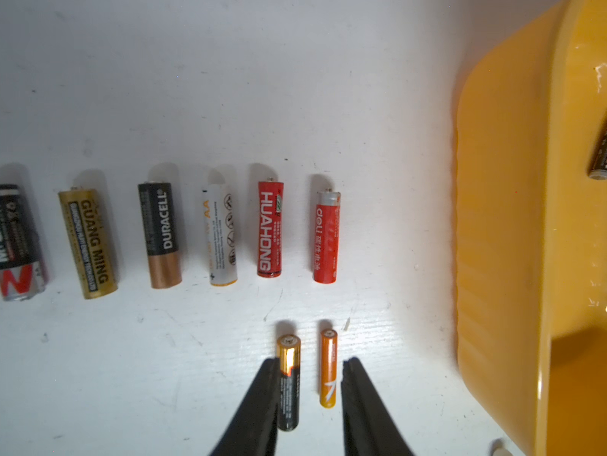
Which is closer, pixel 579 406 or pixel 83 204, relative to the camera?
pixel 83 204

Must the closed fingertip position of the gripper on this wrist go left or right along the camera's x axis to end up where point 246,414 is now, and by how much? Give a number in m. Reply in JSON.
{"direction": "left", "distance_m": 0.019}

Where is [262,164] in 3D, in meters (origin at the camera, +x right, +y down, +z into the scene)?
(-0.022, -0.032, 0.139)

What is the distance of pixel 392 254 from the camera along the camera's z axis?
0.518 feet

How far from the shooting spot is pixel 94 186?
127 millimetres

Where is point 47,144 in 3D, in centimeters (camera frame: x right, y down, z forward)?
(-11.8, -3.6, 12.2)

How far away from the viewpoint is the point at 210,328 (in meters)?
0.146

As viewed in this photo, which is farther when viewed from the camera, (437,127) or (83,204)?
(437,127)

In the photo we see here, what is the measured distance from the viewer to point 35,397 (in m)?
0.136

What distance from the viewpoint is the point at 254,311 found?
0.487ft

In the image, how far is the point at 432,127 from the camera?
0.497 feet

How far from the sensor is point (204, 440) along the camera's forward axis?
0.504ft

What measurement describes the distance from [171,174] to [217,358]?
0.320 feet

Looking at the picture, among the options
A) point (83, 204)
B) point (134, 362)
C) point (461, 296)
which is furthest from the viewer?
point (461, 296)

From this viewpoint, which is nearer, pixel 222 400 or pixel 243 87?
pixel 243 87

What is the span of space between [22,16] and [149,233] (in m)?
0.102

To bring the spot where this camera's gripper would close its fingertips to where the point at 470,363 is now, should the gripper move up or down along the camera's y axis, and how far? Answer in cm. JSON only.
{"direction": "down", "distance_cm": 2.9}

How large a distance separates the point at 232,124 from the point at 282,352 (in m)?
0.118

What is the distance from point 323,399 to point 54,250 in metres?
0.161

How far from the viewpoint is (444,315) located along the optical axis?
171 millimetres

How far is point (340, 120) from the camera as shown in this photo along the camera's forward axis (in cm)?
14.2

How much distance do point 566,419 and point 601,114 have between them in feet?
0.648

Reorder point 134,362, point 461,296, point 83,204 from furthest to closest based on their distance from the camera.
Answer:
point 461,296 > point 134,362 > point 83,204

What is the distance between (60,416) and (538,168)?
25.2 cm

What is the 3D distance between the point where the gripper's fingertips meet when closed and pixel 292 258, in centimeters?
6.2

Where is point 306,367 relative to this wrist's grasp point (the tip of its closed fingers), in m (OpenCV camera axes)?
(-0.002, 0.031, 0.063)

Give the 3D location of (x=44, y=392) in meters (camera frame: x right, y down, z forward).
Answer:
(-0.131, 0.078, 0.136)
